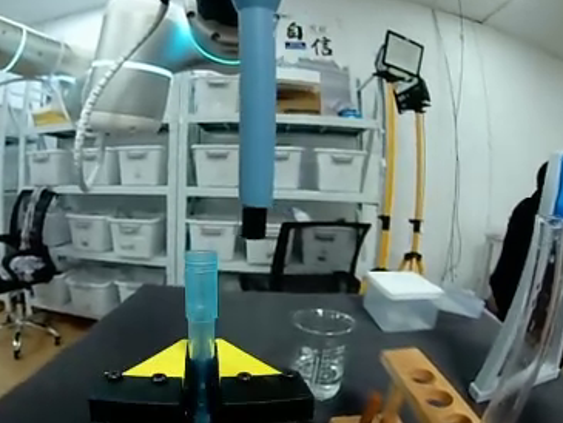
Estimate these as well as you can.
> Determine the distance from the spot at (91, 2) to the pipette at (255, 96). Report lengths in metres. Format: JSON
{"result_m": 3.110}
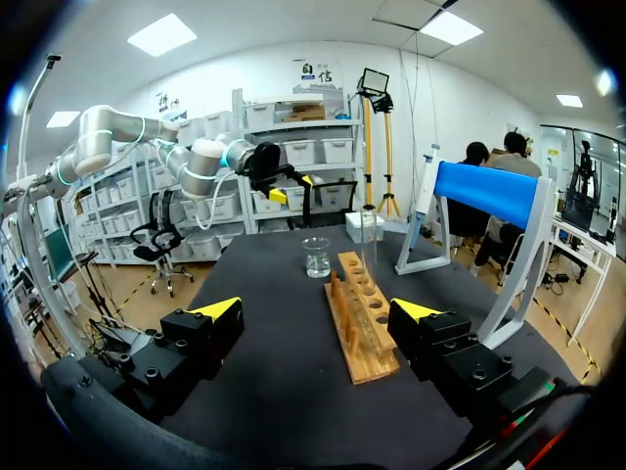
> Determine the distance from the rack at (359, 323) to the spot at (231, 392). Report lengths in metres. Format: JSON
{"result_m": 0.213}
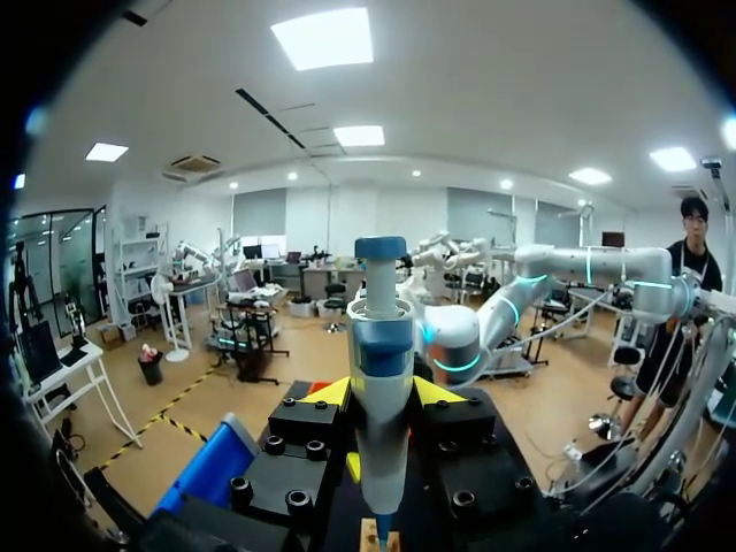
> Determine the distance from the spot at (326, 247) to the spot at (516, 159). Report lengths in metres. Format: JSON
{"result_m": 4.199}
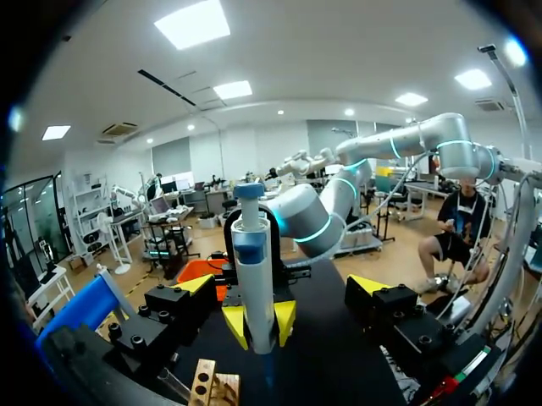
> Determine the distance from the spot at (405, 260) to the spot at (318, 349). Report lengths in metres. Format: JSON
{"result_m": 2.075}
